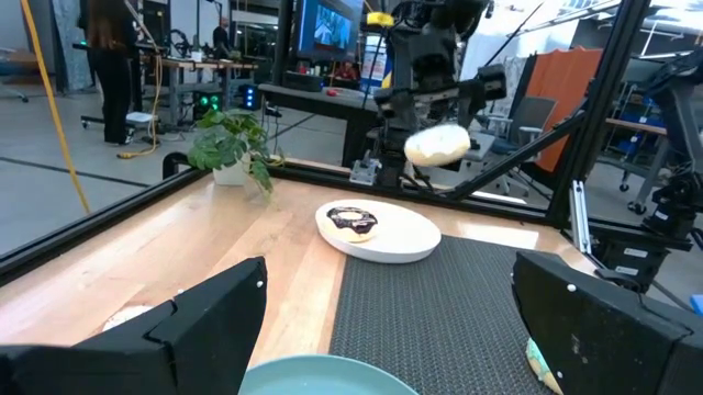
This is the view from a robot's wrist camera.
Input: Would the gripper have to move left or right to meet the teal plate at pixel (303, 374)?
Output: left
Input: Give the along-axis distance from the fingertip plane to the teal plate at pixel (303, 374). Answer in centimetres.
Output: 11.9
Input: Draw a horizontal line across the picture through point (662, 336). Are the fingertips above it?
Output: yes
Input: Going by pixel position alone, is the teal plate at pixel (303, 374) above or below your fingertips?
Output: below
